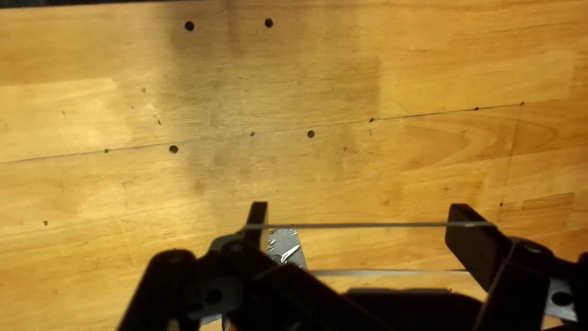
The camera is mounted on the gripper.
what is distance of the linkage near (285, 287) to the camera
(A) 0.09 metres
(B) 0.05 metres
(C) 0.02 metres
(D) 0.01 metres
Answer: (A) 0.09 metres
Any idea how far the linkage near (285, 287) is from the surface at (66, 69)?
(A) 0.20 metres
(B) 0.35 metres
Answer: (B) 0.35 metres
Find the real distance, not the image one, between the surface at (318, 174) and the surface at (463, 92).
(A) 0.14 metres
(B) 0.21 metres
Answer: (B) 0.21 metres
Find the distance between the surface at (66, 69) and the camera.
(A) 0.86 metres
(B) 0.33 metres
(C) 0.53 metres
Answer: (B) 0.33 metres
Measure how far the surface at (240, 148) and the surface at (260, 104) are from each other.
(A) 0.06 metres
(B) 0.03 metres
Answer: (A) 0.06 metres
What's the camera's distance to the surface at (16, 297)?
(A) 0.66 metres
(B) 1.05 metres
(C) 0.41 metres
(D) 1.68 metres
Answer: (C) 0.41 metres
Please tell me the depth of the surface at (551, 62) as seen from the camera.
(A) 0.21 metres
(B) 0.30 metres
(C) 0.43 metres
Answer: (C) 0.43 metres
